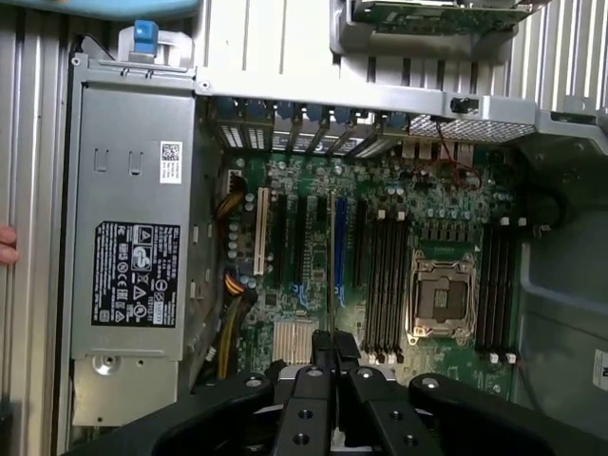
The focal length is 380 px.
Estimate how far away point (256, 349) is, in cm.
38.7
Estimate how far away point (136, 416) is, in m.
0.23
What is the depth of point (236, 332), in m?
0.30
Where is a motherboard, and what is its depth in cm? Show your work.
Position in the image: (416, 225)
Endpoints: (227, 254), (515, 272)
Size in pixels = sqrt((515 - 227)**2 + (272 - 254)**2) = 289 px
Real size ~ 31.2 cm
Depth = focal length * real size / size in pixels = 380 * 31.2 / 289 = 41.0 cm
